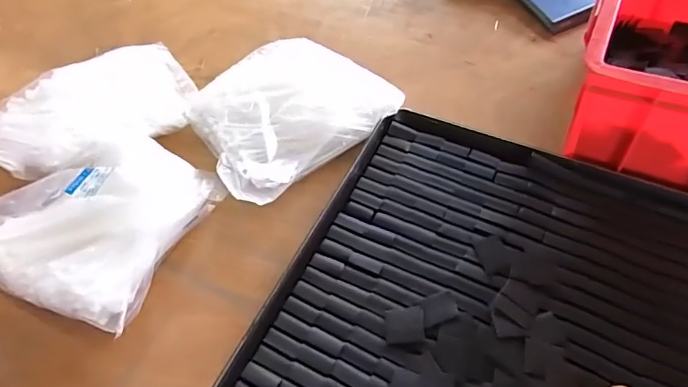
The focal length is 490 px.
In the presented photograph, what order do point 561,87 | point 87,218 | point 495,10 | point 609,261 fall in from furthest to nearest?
point 495,10, point 561,87, point 87,218, point 609,261

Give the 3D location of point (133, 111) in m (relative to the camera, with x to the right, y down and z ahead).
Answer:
(-0.243, -0.097, 0.577)

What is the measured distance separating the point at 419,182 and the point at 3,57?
633 mm

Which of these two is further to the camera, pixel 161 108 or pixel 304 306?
pixel 161 108

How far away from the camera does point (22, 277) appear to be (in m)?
0.469

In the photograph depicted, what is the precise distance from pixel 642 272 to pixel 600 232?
46 millimetres

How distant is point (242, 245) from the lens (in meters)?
0.489

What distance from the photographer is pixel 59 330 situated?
0.466 m

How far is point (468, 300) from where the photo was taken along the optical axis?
410 millimetres

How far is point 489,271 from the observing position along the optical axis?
0.420 meters

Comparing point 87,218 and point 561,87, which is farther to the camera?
point 561,87

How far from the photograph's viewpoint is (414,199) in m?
0.475

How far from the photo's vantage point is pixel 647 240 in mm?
415

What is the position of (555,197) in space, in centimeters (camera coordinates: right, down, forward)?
(20.1, 0.3, 44.9)

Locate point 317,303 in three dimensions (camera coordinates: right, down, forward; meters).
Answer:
(-0.021, 0.092, 0.431)

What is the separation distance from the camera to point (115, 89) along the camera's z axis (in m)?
0.602

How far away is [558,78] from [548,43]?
66mm

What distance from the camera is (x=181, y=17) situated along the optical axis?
0.721 meters

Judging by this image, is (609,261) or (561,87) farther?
(561,87)

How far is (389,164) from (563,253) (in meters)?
0.185

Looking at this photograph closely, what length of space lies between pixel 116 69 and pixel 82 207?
22.8cm

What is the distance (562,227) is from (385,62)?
303 mm

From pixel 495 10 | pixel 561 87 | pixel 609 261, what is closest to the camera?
pixel 609 261
